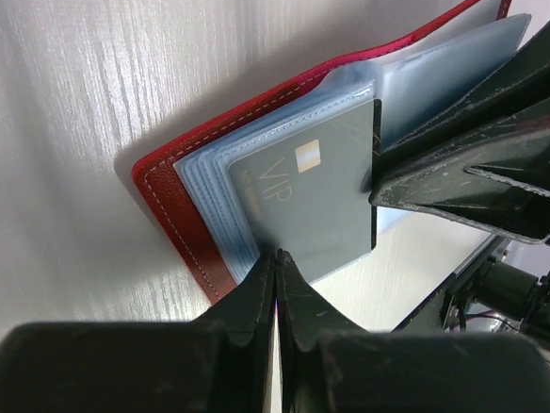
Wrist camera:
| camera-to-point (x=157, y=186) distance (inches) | 4 |
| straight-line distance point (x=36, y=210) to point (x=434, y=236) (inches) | 12 |
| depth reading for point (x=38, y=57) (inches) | 3 |
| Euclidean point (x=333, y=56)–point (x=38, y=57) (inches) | 4 |
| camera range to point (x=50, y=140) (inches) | 3 |
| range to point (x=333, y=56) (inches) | 6 |
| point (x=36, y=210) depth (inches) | 4 |
